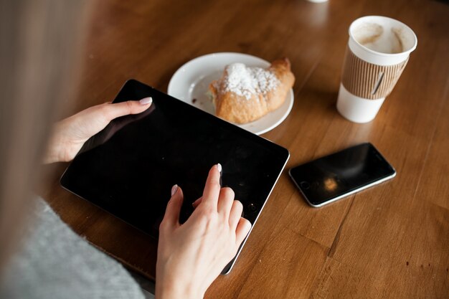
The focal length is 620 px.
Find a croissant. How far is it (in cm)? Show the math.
Location: (251, 90)
Edges: (214, 105), (293, 75)
Span in the image = √((293 - 214)² + (105 - 75)²) = 85 px
Real span ≈ 12.0 cm
Depth = focal length × real span / span in the image = 620 × 12.0 / 85 = 87.5 cm
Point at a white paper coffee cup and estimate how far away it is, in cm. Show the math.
Location: (372, 65)
Edges: (351, 120), (391, 19)
Span in the image = √((391 - 351)² + (120 - 19)²) = 109 px
Real span ≈ 15.1 cm
Depth = focal length × real span / span in the image = 620 × 15.1 / 109 = 85.9 cm
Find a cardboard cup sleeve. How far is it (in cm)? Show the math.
Location: (369, 77)
Edges: (342, 73), (396, 80)
Span in the image = √((396 - 342)² + (80 - 73)²) = 54 px
Real span ≈ 7.5 cm
Depth = focal length × real span / span in the image = 620 × 7.5 / 54 = 86.1 cm
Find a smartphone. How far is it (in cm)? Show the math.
Location: (341, 174)
Edges: (297, 186), (389, 163)
Span in the image = √((389 - 297)² + (186 - 163)²) = 95 px
Real span ≈ 12.6 cm
Depth = focal length × real span / span in the image = 620 × 12.6 / 95 = 82.2 cm
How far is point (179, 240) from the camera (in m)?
0.722
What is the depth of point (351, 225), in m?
0.797
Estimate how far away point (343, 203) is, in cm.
81.5
